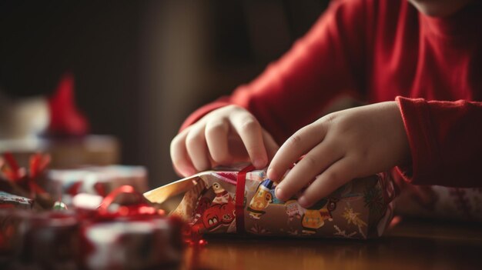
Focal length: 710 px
### If I drew a straight line from the sweater cuff at pixel [419, 141] to the spot at pixel [284, 228], how long would it be? Round it.
13 centimeters

### From this vantage point, how far off is the sweater cuff at pixel [419, 141]? Round it.
59 centimeters

### Please give distance of the spot at pixel [399, 5] from the spot at pixel [453, 106]. Round it.
29 centimeters

### Estimate how far from the lens the spot at pixel [444, 51] is. Round it.
79 centimeters

